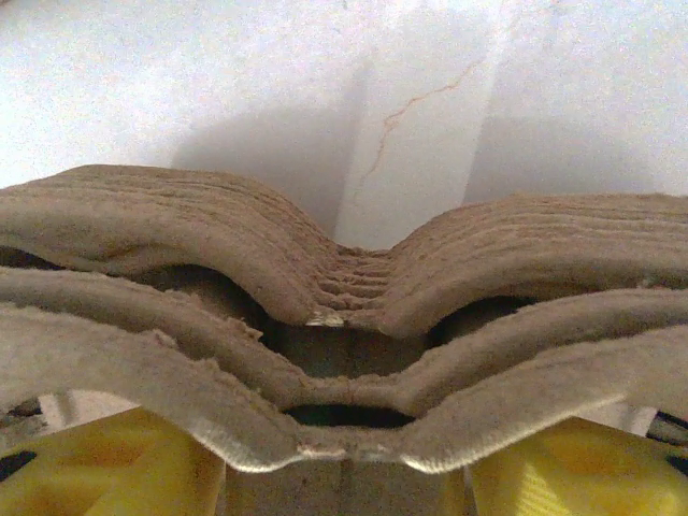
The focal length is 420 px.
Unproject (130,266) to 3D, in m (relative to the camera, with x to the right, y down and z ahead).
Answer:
(-0.036, 0.001, 0.073)

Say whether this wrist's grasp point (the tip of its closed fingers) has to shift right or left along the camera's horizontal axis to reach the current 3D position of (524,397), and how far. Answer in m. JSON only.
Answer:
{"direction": "right", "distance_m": 0.023}

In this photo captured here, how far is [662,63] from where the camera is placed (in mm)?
110

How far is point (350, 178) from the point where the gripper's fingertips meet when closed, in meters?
0.074

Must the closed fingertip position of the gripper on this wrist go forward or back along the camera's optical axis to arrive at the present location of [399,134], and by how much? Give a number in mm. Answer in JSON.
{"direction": "forward", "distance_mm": 36}

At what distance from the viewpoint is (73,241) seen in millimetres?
70

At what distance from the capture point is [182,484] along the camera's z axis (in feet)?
0.225

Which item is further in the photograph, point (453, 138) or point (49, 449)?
point (453, 138)

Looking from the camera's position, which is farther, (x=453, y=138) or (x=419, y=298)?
(x=453, y=138)

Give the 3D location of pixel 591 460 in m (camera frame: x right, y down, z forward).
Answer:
(0.040, 0.032, 0.066)

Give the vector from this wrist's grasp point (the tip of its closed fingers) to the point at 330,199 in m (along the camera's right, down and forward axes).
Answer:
(-0.005, -0.053, 0.049)

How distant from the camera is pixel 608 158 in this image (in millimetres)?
122

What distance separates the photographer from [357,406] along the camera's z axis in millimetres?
68

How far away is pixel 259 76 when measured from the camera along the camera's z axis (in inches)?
5.13

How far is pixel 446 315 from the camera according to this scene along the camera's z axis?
2.85 inches

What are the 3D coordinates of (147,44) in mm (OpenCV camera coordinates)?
(-61, -67, 132)

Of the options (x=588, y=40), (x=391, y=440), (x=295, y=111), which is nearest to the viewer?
(x=391, y=440)

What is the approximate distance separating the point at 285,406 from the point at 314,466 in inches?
0.70

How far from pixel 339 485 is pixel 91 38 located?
5.88 inches

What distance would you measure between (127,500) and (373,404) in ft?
0.118

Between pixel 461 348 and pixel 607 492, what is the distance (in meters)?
0.027

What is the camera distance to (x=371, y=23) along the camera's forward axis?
0.388 feet

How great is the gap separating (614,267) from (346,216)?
91 millimetres

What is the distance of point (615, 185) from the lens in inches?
4.91

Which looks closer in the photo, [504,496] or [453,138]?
[504,496]

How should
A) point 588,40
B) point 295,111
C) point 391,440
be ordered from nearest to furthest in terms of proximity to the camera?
point 391,440, point 588,40, point 295,111

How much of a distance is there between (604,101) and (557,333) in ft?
0.291
